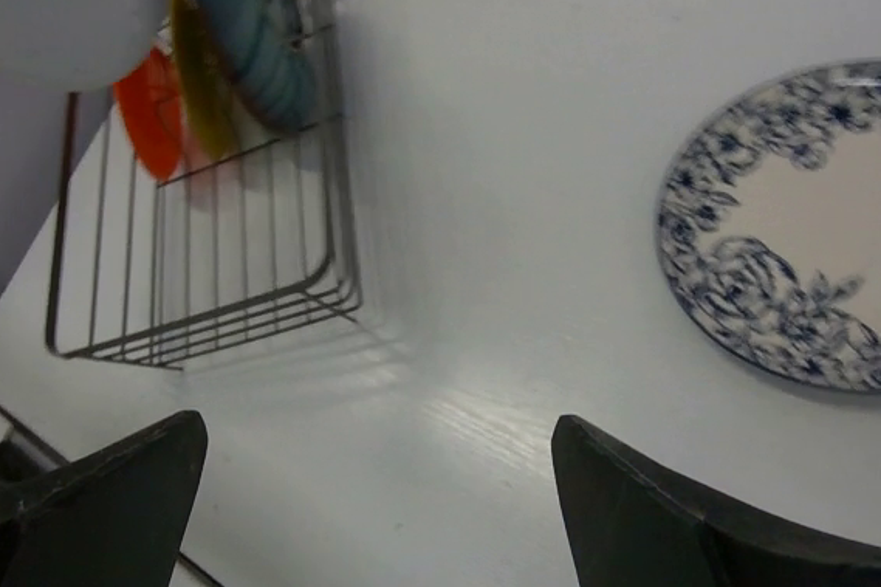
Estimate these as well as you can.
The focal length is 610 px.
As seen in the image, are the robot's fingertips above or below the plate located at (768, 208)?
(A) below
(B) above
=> (A)
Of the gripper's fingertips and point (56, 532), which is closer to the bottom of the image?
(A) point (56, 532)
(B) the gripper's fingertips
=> (A)
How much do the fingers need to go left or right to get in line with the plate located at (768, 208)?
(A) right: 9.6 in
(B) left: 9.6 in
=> (A)
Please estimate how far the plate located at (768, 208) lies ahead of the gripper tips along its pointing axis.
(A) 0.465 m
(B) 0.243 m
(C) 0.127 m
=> (B)
